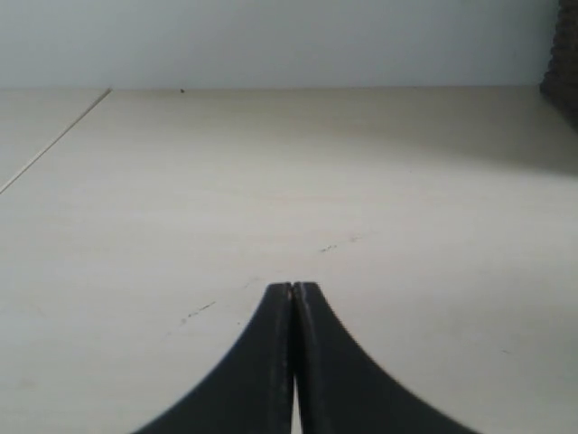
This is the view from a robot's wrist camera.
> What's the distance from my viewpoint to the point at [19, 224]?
Somewhere near 427 mm.
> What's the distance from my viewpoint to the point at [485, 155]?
Somewhere near 490 mm.
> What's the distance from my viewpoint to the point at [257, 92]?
Somewhere near 662 mm.
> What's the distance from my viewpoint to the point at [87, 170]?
Somewhere near 502 mm.
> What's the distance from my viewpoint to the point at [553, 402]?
Somewhere near 263 mm.
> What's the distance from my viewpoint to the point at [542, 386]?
Somewhere near 271 mm.
